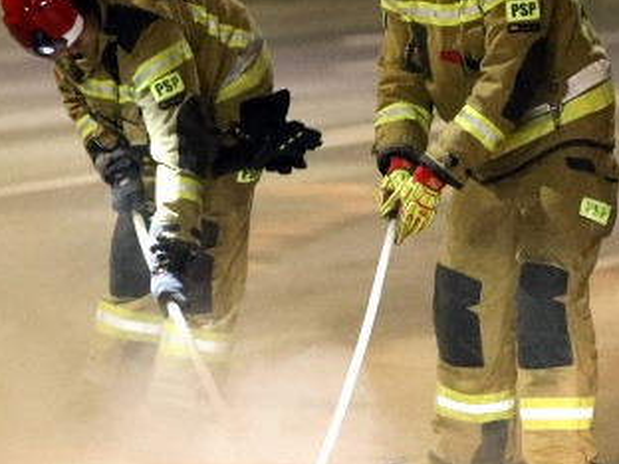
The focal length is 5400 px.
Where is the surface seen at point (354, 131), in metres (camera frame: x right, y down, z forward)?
(0.27, -0.62, 33.20)

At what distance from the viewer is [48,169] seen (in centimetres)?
2997

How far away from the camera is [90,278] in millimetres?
22845

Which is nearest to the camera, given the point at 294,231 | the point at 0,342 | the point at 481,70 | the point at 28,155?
the point at 481,70

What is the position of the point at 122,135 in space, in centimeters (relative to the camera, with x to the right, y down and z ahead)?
(-53, -27, 1536)

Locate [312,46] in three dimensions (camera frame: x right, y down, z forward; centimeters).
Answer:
(3, -155, 4527)

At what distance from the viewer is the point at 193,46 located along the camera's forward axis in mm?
15297

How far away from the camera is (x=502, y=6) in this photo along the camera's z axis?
14.1 metres

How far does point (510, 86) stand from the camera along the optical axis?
1411 cm

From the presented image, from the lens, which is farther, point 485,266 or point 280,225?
point 280,225

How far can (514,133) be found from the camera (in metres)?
14.6

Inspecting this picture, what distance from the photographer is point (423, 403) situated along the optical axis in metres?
17.8

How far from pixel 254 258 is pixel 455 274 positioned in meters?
9.17

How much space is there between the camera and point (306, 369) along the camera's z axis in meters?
19.0

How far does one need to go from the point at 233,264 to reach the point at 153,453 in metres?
0.60

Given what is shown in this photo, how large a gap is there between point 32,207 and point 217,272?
11.5 m

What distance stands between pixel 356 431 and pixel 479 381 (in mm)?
1870

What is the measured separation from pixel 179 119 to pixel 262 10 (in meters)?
37.8

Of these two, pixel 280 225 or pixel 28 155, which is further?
pixel 28 155

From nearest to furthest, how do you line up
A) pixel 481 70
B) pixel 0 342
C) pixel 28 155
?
pixel 481 70, pixel 0 342, pixel 28 155

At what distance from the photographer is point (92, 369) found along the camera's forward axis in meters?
16.4

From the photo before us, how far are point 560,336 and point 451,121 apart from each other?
0.67 metres
